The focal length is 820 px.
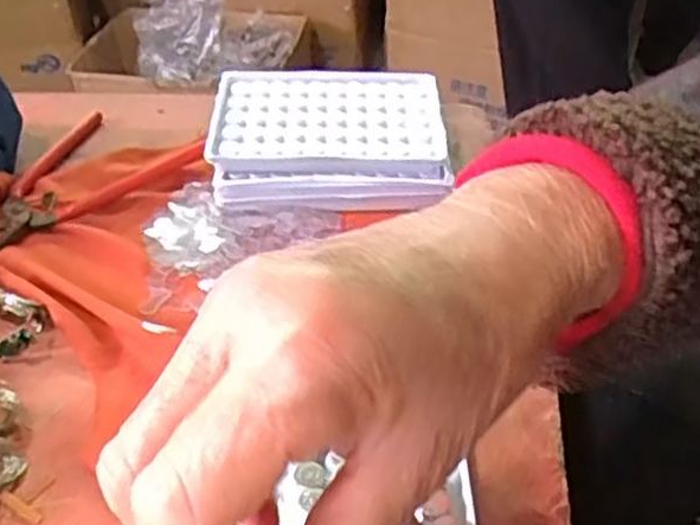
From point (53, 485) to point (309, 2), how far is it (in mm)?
1416

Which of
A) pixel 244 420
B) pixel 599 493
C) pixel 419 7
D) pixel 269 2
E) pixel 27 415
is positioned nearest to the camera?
pixel 244 420

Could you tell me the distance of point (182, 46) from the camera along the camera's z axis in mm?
1467

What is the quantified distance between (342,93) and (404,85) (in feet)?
0.125

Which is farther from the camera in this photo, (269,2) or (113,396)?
(269,2)

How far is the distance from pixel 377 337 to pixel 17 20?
158.7cm

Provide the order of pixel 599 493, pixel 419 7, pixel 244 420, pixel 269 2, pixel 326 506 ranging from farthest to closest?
pixel 269 2 → pixel 419 7 → pixel 599 493 → pixel 326 506 → pixel 244 420

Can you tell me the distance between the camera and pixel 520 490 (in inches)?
12.30

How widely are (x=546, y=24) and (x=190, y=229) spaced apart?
3.093 ft

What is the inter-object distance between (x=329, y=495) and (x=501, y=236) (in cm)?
7.8

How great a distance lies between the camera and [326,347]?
0.546 feet

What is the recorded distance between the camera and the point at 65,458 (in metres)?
0.331

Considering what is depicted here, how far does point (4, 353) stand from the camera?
0.372 meters

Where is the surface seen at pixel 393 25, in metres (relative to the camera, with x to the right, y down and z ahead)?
(0.079, -0.426, 1.478)

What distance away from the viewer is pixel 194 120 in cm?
56.3

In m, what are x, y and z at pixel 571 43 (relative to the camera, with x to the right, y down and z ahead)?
(0.337, -0.334, 1.257)

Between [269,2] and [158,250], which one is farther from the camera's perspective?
[269,2]

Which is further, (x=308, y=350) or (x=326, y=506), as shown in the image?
(x=326, y=506)

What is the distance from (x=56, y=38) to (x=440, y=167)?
1.333 m

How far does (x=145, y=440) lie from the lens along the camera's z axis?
0.177 meters

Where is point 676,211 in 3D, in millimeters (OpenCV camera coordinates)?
(87, -14, 220)

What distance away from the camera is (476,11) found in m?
1.320

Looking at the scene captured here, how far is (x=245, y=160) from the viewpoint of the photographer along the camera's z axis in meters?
0.446
